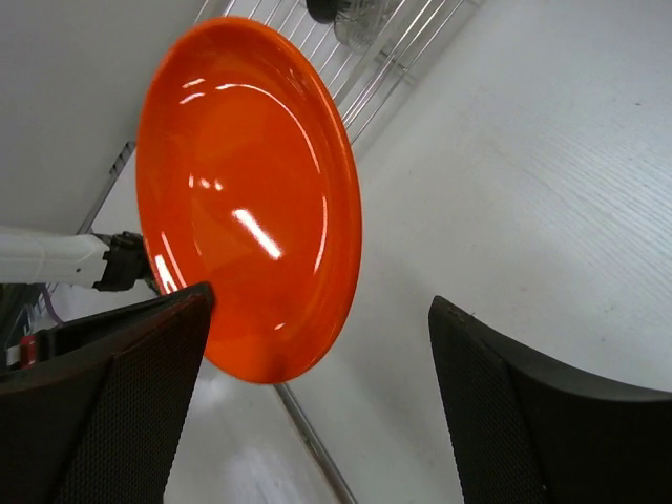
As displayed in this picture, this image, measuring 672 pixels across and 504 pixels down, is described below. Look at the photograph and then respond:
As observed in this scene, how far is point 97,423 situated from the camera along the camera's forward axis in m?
0.079

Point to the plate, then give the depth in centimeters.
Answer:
(248, 201), 19.5 centimeters

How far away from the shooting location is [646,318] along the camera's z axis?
33.9cm

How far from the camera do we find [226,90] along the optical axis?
0.187m

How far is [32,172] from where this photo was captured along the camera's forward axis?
2.633 feet

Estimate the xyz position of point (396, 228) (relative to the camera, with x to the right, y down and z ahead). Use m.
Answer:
(0.071, -0.035, 0.485)

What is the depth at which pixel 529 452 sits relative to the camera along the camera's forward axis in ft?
0.237

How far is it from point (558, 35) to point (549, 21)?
19mm

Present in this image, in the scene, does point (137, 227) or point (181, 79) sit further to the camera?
point (137, 227)

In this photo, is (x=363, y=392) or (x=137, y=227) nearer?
(x=363, y=392)

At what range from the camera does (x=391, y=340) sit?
1.540 feet

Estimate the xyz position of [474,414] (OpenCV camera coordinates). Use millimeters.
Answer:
(34, 38, 101)

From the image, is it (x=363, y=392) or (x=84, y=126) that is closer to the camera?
(x=363, y=392)

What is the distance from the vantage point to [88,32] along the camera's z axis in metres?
0.688

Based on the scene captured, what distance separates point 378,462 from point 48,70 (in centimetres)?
80.7

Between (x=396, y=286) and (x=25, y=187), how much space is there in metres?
0.792

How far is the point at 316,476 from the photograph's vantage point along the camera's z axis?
49.6 centimetres

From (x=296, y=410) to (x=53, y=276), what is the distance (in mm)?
358
